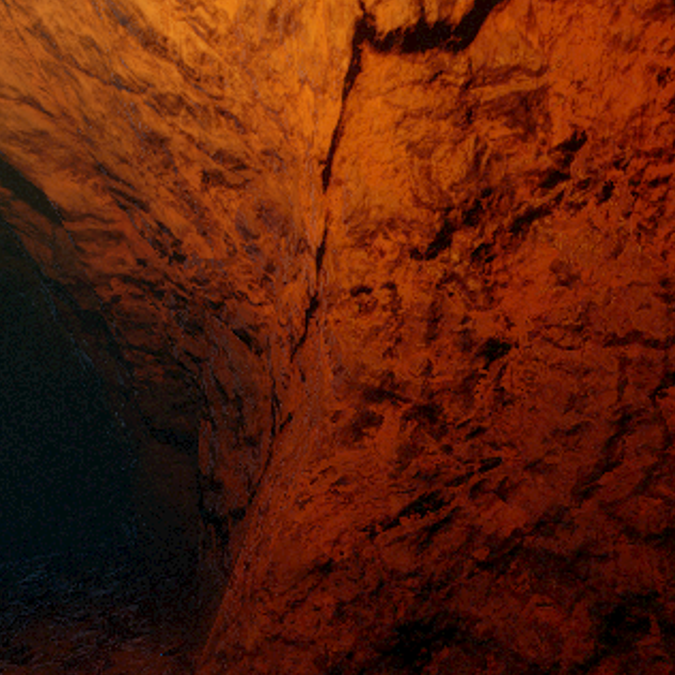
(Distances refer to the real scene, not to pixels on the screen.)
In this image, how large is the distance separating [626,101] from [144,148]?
3232 mm

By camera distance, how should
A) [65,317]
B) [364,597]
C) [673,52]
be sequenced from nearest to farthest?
[673,52], [364,597], [65,317]

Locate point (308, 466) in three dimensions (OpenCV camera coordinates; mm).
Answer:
(-95, 502, 2611)

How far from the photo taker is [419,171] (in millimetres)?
2380

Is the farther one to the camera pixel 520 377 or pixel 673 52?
pixel 520 377

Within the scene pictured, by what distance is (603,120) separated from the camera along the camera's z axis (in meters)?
1.85

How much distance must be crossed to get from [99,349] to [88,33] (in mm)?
2548

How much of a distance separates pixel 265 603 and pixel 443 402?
955 mm

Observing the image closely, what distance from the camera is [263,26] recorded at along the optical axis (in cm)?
320

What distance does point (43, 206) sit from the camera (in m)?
5.81

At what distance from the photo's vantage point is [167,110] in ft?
13.3

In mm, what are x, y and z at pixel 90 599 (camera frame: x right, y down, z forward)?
(-1747, 1920, 5100)

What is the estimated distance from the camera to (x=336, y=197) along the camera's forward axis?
2.69 m

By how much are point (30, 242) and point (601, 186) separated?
17.0ft

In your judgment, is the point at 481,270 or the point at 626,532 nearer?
the point at 626,532

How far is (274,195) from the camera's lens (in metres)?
3.64

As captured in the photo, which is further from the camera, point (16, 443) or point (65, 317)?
point (16, 443)

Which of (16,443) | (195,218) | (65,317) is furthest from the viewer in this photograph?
(16,443)

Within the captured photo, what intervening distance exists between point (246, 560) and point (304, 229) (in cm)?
148

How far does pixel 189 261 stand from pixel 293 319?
123 centimetres

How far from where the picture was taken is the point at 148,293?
5.16 meters

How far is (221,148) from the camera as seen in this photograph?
388 cm

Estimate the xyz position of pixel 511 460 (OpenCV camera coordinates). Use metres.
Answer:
(0.59, 0.42, 2.21)
